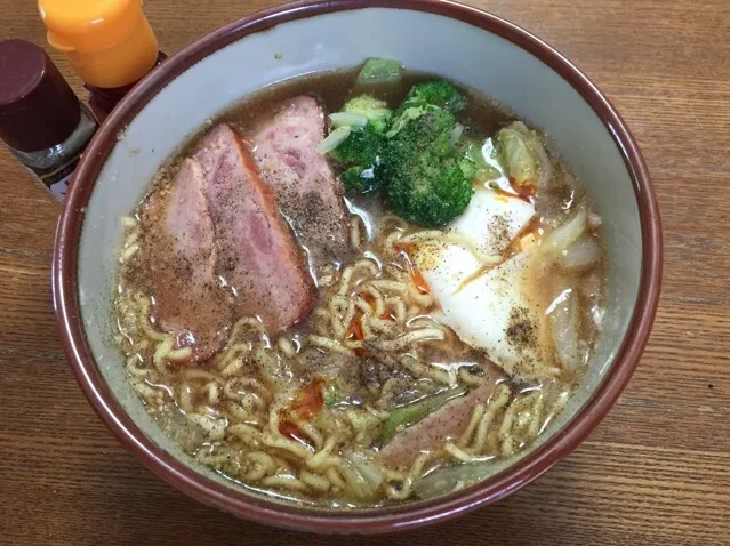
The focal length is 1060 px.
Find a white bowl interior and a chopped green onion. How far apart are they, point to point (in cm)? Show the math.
White bowl interior: at (352, 49), depth ~ 36.0 cm
Chopped green onion: at (418, 410), depth ~ 32.1 cm
Difference across the image ~ 11.9 cm
Depth difference = 36.0 - 32.1 = 3.9 cm
Total distance = sqrt(difference across the image**2 + depth difference**2) = sqrt(11.9**2 + 3.9**2) = 12.5 cm
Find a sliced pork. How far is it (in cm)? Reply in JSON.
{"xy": [253, 235], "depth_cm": 34.3}
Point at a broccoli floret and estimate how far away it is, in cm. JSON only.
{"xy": [426, 170], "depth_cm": 33.9}
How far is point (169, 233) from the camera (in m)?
0.348
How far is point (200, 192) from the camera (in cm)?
34.9
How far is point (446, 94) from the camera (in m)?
0.356
